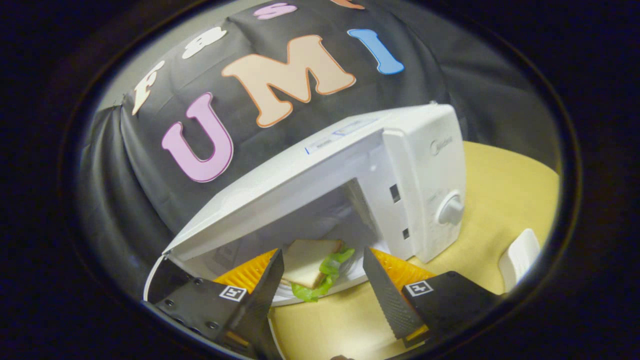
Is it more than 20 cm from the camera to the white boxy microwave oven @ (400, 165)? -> no
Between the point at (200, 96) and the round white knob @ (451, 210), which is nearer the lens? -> round white knob @ (451, 210)
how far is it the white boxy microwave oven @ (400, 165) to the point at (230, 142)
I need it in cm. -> 49.0
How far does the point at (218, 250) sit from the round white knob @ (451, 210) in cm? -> 39.7
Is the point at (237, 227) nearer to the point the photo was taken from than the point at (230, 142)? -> yes
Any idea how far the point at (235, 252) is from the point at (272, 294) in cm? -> 28.6
